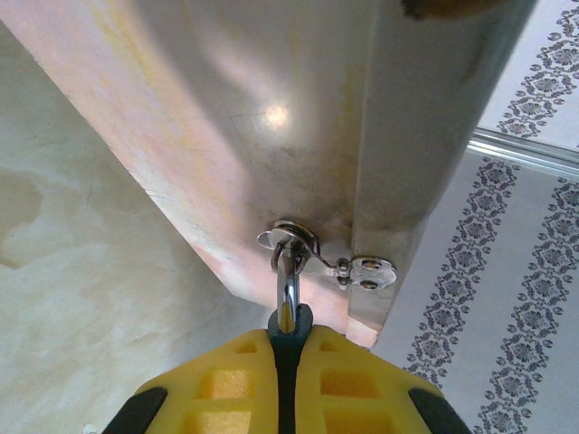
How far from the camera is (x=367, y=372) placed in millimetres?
70

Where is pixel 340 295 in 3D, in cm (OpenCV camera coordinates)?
(1.9, 2.5, 11.7)

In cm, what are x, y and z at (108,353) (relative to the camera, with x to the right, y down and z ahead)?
(-8.0, 6.1, 16.1)

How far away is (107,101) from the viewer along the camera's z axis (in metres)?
0.082

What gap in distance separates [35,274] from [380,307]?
0.369 feet

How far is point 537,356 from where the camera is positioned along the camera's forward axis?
23.41 inches

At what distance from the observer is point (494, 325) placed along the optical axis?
2.046 ft

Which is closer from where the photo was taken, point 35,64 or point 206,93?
point 206,93

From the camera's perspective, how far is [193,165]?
89mm

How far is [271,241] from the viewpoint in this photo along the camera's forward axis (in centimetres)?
9.8

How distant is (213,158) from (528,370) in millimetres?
718

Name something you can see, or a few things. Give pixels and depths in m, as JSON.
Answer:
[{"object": "box hasp", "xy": [290, 240], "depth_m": 0.090}, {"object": "padlock", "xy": [288, 277], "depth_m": 0.085}]

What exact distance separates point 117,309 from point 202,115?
11.9cm

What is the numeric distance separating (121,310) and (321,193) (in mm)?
125

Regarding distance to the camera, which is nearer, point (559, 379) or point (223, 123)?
point (223, 123)

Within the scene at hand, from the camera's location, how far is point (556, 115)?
592mm

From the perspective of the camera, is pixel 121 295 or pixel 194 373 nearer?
pixel 194 373

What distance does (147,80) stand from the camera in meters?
0.068
